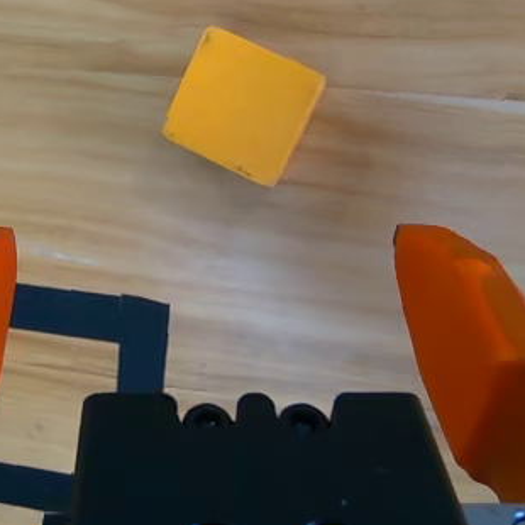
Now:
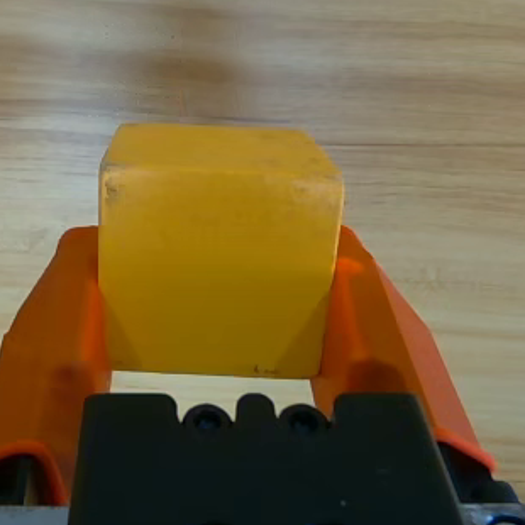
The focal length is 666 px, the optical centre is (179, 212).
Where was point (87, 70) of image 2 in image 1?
[295, 356]
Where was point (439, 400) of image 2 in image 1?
on the gripper
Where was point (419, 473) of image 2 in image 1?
on the gripper
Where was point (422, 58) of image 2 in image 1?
out of view
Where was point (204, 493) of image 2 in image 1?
on the gripper
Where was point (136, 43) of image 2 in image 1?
[342, 336]
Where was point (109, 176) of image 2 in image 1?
out of view
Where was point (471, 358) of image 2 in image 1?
out of view
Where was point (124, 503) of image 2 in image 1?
on the gripper
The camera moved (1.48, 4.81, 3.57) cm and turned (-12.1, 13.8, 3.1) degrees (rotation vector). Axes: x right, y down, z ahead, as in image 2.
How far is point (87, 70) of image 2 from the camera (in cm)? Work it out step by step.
Match in image 1: (295, 356)
Lens distortion: small
Without the rotation = (295, 356) rotated by (12.1, -13.8, -3.1) degrees = (136, 210)
Parallax in y = 210 - 70 = 140 px
Pixels from centre = 210 - 212 = -2 px
Depth = (focal length * move down - pixels from centre * move ahead) / parallax = (666 * 4.81 - (-2) * 3.57) / 140 = (3203.46 - (-7.14)) / 140 = 3210.6 / 140 = 22.9 cm
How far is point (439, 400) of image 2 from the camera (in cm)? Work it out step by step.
Match in image 1: it moves with the camera, so can't triangulate
Estimated depth ≈ 9.6 cm
